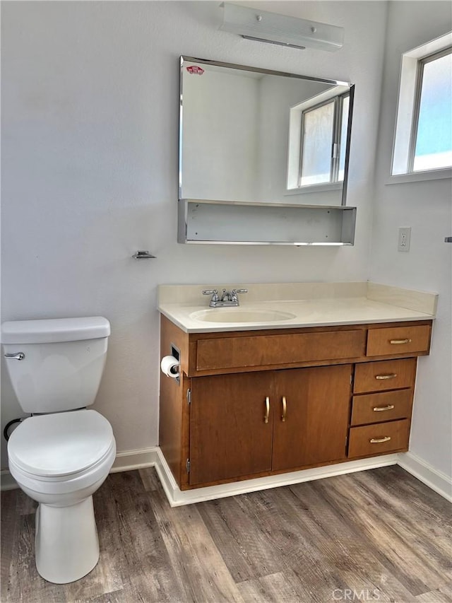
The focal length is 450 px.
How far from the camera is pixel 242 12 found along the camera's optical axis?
2021 millimetres

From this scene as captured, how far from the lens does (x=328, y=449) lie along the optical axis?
219 cm

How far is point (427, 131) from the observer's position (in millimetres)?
2318

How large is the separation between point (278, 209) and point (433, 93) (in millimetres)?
964

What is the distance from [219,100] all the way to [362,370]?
148cm

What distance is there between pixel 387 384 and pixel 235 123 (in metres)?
1.50

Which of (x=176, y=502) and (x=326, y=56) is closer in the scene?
(x=176, y=502)

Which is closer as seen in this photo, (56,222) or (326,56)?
(56,222)

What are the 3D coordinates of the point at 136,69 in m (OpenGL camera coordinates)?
(-0.41, 1.05, -2.04)

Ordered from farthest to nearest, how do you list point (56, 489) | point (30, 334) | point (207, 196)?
1. point (207, 196)
2. point (30, 334)
3. point (56, 489)

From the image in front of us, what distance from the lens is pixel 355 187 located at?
2.53m

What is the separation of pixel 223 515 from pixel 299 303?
1124 millimetres

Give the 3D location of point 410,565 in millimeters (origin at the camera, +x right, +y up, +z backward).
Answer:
(694, -989, -1680)

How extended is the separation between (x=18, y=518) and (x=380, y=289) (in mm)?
2107

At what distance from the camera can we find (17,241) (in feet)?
6.42

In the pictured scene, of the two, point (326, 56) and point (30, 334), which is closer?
point (30, 334)

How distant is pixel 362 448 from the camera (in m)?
2.26

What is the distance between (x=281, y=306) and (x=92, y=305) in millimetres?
958

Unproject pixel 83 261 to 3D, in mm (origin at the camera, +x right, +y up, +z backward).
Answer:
(-662, 184, -2080)

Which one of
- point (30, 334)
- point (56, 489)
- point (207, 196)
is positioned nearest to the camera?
point (56, 489)

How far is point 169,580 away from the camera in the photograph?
1580 millimetres

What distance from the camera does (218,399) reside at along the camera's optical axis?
1.94 m

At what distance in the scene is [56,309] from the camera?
2061 mm
